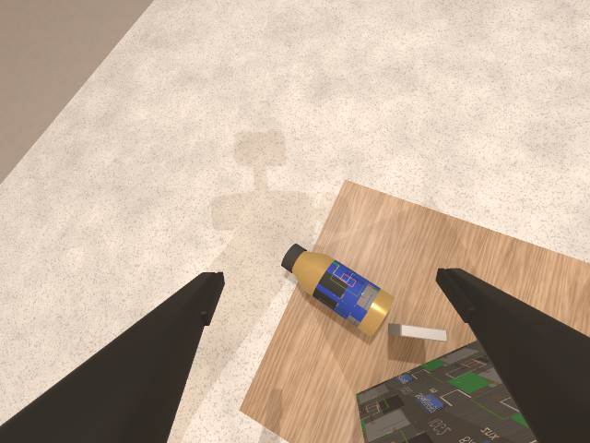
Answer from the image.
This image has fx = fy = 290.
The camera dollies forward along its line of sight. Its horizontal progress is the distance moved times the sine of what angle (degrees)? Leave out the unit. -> 21
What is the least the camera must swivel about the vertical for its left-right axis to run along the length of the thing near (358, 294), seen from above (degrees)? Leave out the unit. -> 35
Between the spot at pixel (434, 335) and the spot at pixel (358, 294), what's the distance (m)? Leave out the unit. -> 0.07
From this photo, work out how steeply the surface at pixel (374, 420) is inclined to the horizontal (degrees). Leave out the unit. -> 90
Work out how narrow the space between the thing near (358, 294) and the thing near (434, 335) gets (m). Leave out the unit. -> 0.01
